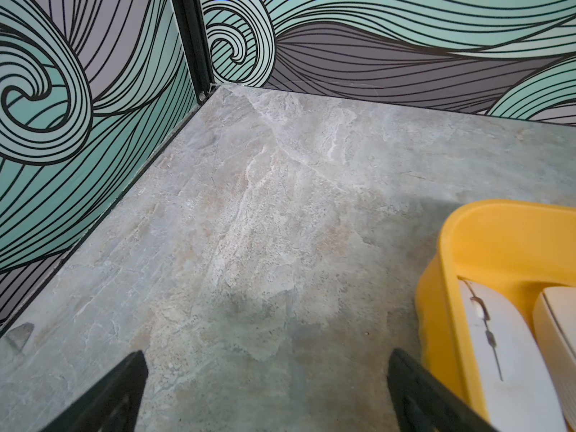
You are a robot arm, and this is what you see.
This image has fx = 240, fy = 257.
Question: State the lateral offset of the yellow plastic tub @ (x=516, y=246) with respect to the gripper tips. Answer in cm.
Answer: 16.8 cm to the right

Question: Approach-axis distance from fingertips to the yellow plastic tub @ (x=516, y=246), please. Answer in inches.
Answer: 2.9 in

